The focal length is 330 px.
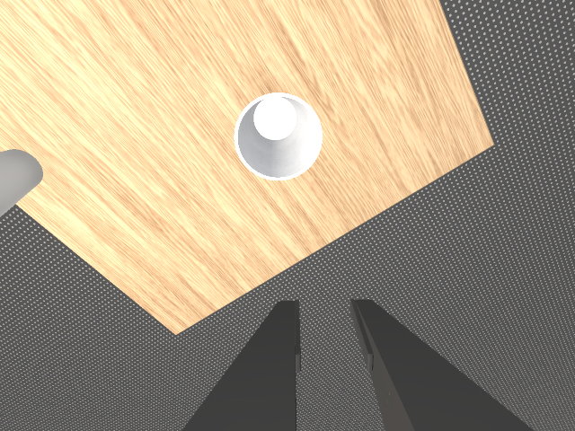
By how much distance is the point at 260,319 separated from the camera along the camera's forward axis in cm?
149.8

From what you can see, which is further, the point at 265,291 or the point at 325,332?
the point at 325,332

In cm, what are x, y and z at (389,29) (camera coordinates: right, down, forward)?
(10.7, -19.6, 34.9)

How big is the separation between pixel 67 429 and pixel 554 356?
8.538 ft

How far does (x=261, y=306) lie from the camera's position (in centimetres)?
146.5

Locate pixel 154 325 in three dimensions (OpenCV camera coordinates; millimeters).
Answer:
(-592, 488, 1473)

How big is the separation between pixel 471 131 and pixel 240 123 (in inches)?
11.41

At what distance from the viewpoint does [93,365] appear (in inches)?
61.47

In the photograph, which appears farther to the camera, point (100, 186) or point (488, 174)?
point (488, 174)

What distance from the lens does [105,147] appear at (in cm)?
38.5

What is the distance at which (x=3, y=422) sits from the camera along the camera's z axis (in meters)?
1.70

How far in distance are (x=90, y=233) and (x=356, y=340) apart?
143.0 cm

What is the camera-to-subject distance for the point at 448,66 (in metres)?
0.37

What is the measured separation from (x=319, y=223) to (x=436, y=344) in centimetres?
152.3

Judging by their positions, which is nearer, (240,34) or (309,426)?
(240,34)

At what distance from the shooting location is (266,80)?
363mm

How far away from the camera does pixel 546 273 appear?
1.49m

